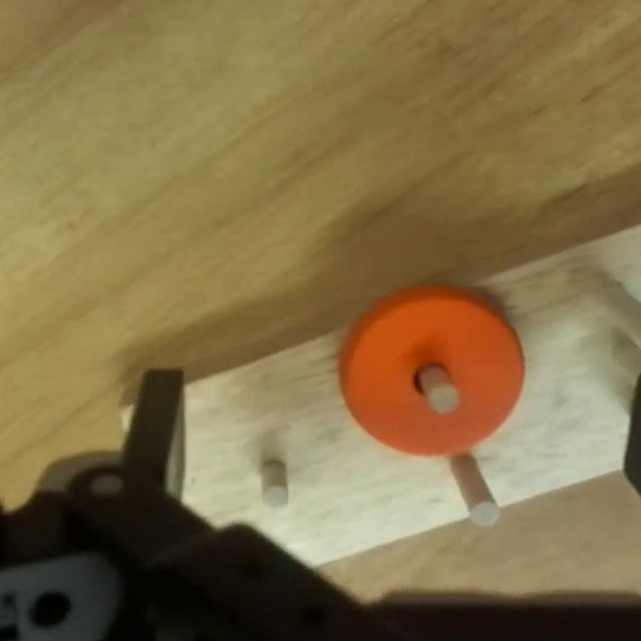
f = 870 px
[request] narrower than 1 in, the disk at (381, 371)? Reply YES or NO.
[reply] NO
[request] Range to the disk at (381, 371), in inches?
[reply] 7.3
